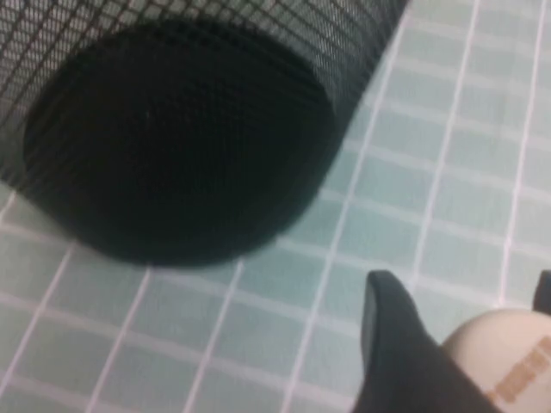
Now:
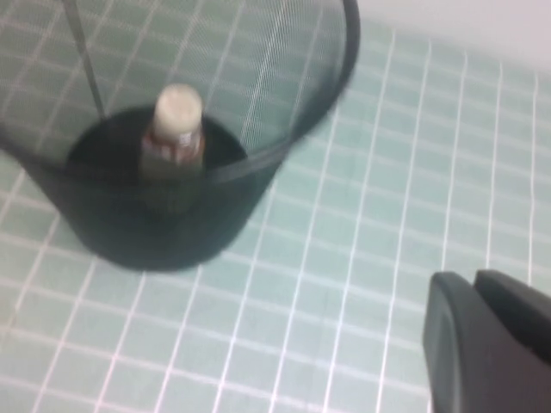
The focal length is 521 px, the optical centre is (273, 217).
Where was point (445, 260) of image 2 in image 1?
out of view
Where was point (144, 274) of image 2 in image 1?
[148, 270]
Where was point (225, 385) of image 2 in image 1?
out of view
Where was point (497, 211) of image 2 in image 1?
out of view
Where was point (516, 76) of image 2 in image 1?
out of view
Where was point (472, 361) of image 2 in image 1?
on the gripper
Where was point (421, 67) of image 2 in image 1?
out of view
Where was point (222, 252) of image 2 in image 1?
[279, 239]
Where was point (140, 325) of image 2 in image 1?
[135, 356]
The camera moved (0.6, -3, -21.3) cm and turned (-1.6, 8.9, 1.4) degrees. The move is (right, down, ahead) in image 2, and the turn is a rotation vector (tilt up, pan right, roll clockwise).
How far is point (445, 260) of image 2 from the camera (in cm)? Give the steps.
Match in image 1: out of view, so can't triangulate
Estimated depth ≈ 55.8 cm
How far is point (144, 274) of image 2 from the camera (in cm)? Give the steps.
Match in image 1: (148, 270)
Lens distortion: small
Corrected for the turn = (148, 270) rotated by (1.6, -8.9, -1.4) degrees = (60, 262)
Disparity in x = 60 - 144 = -84 px
Pixels from centre = 60 - 273 = -213 px
Depth = (focal length * move right - pixels from centre * move ahead) / disparity = (521 * 0.6 - (-213) * (-21.3)) / (-84) = (312.6 - 4536.9) / (-84) = -4224.3 / (-84) = 50.3 cm
